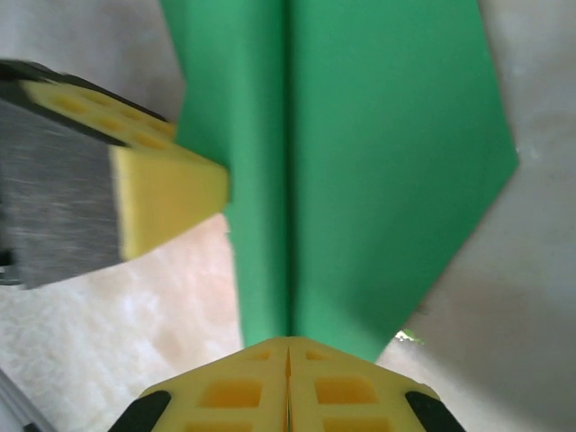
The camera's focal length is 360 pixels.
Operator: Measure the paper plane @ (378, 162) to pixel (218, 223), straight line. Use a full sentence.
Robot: The estimated distance from pixel (218, 223) to the paper plane @ (378, 162) is 7.0 centimetres.
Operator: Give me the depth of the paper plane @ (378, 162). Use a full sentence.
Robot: The camera sees the paper plane @ (378, 162) at a depth of 9.3 centimetres.
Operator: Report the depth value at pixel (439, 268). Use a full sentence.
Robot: The estimated depth of pixel (439, 268) from the camera is 8.8 centimetres.
